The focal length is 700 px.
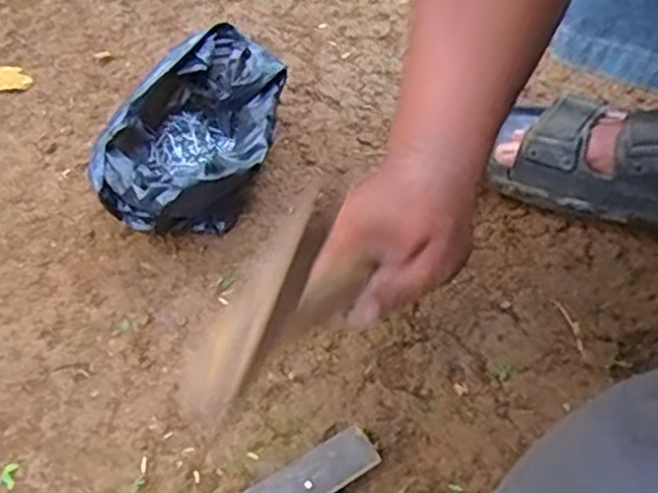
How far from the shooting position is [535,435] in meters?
0.477

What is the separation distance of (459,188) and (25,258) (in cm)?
33.5

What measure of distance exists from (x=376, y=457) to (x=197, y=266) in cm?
19.4

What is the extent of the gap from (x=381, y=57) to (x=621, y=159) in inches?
10.71

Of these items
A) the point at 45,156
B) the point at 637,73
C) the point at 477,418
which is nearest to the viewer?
the point at 477,418

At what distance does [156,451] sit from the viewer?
44.2 cm

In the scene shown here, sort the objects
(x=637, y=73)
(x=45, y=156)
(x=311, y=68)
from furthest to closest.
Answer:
1. (x=311, y=68)
2. (x=45, y=156)
3. (x=637, y=73)

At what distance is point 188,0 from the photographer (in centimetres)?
78.4

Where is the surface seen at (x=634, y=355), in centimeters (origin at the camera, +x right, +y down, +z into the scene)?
(20.7, 7.3, 52.5)

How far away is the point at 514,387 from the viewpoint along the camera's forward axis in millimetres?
496

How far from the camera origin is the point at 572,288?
551mm

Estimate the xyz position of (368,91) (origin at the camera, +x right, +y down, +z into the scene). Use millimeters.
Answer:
(38, -154, 695)

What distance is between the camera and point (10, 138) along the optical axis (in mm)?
615

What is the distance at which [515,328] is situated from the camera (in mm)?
524

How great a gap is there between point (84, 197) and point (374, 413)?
0.296 metres

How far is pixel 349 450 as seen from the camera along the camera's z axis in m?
0.439

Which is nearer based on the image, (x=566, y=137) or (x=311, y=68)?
(x=566, y=137)

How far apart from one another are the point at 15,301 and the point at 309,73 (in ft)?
1.213

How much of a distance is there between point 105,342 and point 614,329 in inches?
14.17

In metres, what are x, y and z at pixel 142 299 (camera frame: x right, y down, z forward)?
(-0.138, 0.039, 0.509)

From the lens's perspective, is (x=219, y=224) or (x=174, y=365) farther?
(x=219, y=224)

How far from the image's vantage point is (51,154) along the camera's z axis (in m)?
0.608
